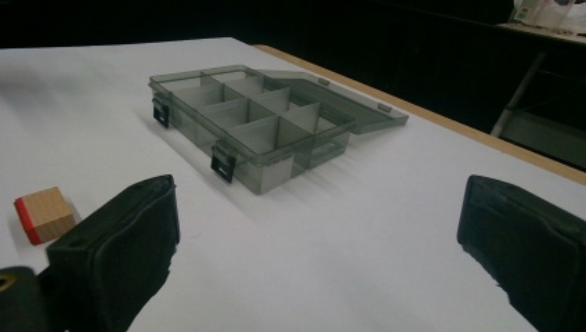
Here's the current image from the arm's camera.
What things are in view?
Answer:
An open grey plastic organizer, a small wooden block with a red side, two dark gripper fingers and a white tabletop are in view.
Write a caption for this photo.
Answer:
An open plastic organizer sits on a white tabletop in front of a gripper's two dark fingers.
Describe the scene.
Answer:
A see-through grey organizer with dividers and black latches sits open on a white surface. A small wooden piece with a red side lies to the left, and two dark gripper fingers reach in from the left and right. The background is mostly dark.
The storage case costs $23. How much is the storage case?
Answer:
It costs $23.
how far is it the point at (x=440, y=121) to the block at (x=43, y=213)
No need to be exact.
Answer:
About 20 inches.
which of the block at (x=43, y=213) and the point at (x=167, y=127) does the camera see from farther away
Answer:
The point at (x=167, y=127).
